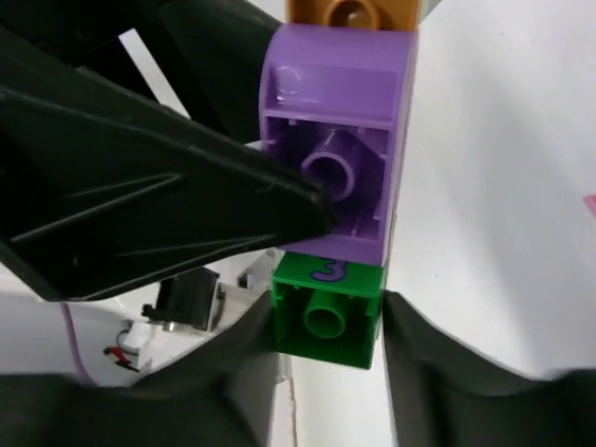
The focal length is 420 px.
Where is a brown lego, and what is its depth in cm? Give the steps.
Location: (358, 4)
Edge pixels: (289, 5), (420, 5)
Size in pixels = 420 - 289 = 131 px
Actual size ~ 3.2 cm
Depth = focal length * actual size / size in pixels = 420 * 3.2 / 131 = 10.3 cm
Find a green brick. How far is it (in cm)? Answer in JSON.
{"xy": [326, 319], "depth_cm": 13.1}
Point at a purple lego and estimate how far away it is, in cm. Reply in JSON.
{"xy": [335, 97], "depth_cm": 9.2}
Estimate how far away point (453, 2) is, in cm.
47.2
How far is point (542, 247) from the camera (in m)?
0.310
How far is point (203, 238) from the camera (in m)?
0.109
